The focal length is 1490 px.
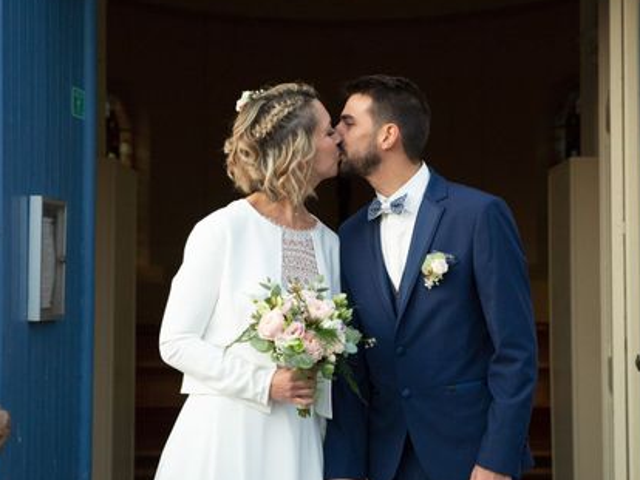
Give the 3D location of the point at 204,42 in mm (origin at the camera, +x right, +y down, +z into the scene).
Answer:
(-1430, -2456, 18454)

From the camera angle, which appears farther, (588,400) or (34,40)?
(588,400)

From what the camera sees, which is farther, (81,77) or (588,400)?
(588,400)

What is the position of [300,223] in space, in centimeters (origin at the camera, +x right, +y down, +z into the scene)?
(-6, -5, 441)

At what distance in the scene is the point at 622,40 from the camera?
20.4ft

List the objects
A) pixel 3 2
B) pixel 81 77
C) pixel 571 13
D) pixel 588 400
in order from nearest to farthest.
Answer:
pixel 3 2, pixel 81 77, pixel 588 400, pixel 571 13

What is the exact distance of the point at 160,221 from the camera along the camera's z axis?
60.0ft

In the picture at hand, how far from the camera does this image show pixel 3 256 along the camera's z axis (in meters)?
5.04

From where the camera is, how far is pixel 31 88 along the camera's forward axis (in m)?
5.41

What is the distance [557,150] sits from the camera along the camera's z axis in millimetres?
18017

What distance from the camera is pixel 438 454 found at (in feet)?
14.1

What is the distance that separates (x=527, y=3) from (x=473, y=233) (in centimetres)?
1383

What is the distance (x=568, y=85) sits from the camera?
59.1 feet

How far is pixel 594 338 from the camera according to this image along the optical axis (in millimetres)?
8372

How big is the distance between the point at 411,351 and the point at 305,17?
564 inches

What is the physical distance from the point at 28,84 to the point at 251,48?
13290 millimetres

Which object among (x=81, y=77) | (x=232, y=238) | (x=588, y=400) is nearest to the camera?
(x=232, y=238)

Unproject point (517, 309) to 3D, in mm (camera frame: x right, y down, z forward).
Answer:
(562, 198, 4252)

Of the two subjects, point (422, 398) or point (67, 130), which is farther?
point (67, 130)

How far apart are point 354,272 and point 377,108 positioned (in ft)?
1.65

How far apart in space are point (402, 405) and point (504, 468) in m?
0.36

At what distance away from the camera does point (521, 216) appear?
59.6ft

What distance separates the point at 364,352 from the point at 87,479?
2072mm
